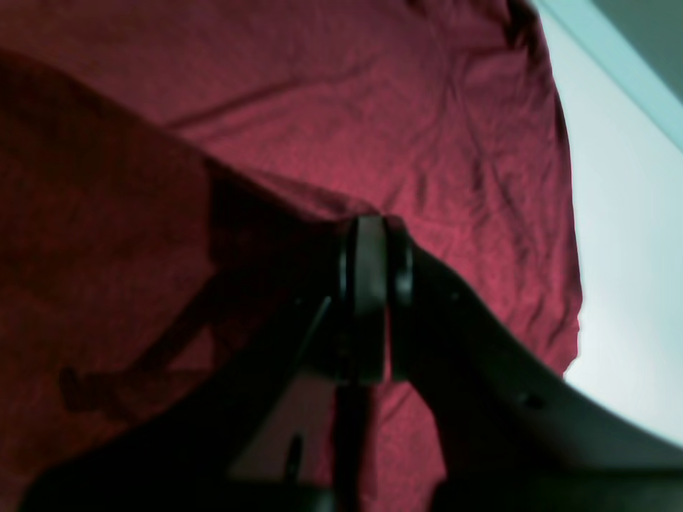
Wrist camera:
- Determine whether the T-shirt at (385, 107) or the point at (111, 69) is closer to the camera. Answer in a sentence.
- Depth-wise, of the T-shirt at (385, 107) and the point at (111, 69), the nearer is the point at (111, 69).
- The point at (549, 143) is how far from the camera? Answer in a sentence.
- The estimated depth of the point at (549, 143) from the camera is 31.5cm.
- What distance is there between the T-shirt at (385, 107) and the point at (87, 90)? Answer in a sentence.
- The vector from the T-shirt at (385, 107) to the point at (87, 90) has a length of 16.1cm.
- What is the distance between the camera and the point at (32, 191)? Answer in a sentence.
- The scene depth at the point at (32, 191) is 15.5cm.
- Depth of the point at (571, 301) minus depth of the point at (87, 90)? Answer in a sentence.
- Seen from the camera, the point at (571, 301) lies further off than the point at (87, 90) by about 11.0cm.
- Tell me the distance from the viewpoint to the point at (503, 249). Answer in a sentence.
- The camera is separated from the point at (503, 249) by 27.0cm.
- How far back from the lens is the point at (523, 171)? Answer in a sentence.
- From where the picture was taken, the point at (523, 171) is about 29.6cm away.
